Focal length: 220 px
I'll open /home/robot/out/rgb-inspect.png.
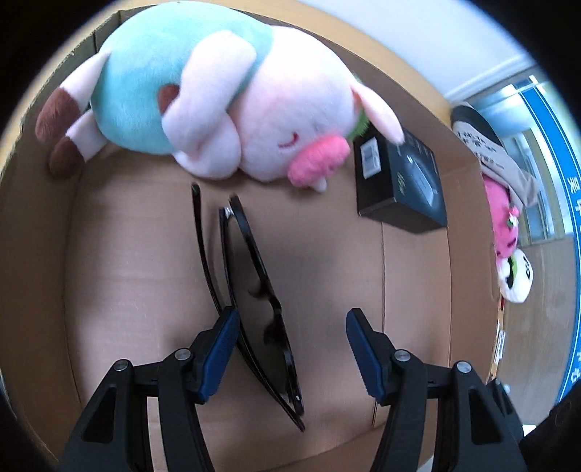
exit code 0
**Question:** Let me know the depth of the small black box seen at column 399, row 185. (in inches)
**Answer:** 6.3 in

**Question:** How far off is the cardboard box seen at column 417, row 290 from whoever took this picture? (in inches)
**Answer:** 8.8 in

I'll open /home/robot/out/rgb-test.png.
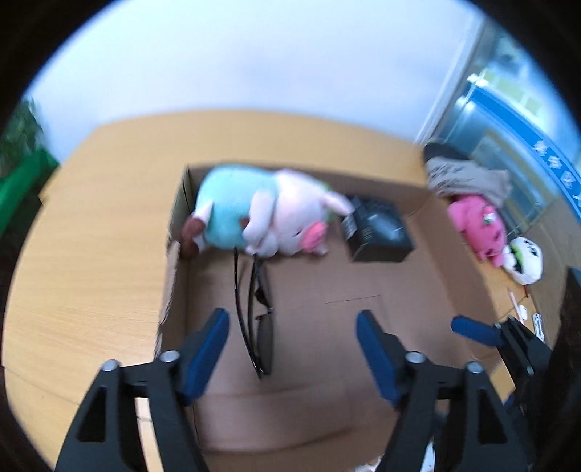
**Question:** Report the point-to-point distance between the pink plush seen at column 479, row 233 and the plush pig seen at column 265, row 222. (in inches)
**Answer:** 20.1 in

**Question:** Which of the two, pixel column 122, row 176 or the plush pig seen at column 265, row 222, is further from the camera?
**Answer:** Pixel column 122, row 176

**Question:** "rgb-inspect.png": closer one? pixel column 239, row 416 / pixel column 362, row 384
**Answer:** Pixel column 239, row 416

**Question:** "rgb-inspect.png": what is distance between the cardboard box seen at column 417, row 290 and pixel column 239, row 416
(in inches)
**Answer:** 8.6 in

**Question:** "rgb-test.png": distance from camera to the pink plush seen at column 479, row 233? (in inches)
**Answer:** 15.8 in

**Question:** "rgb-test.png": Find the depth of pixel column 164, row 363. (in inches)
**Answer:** 2.6 in

